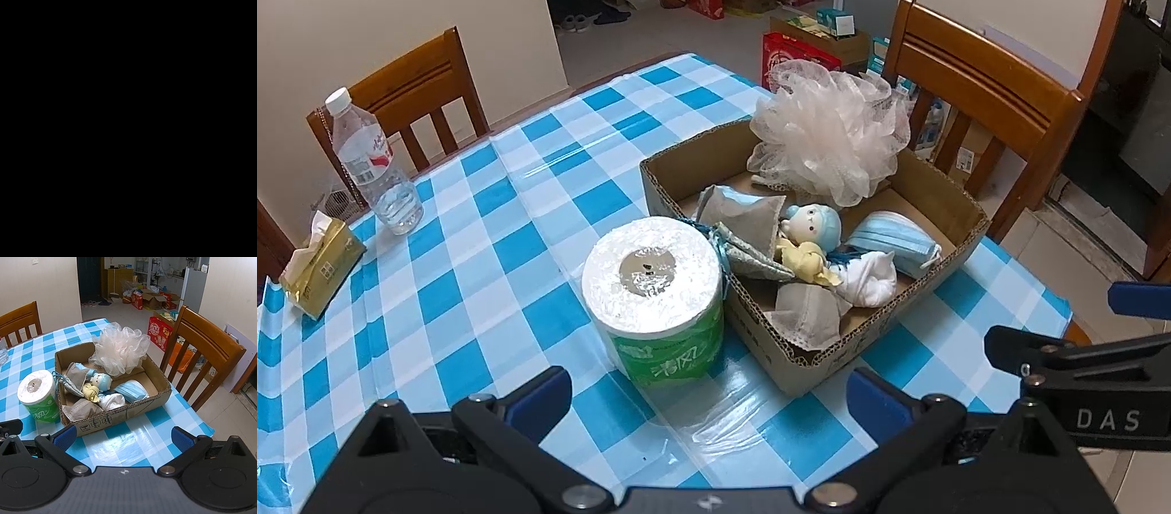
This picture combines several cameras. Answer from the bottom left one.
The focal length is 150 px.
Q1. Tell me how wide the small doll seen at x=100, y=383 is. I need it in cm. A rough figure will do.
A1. Approx. 5 cm.

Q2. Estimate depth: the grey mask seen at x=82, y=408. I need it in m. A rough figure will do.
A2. Approx. 0.31 m.

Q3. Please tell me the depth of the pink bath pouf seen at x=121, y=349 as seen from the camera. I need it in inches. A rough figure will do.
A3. Approx. 14 in.

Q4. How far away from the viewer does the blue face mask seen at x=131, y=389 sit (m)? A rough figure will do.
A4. Approx. 0.36 m.

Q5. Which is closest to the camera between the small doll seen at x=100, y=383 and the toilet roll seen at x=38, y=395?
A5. The toilet roll.

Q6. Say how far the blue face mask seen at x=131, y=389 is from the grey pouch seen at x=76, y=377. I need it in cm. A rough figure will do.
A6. Approx. 15 cm.

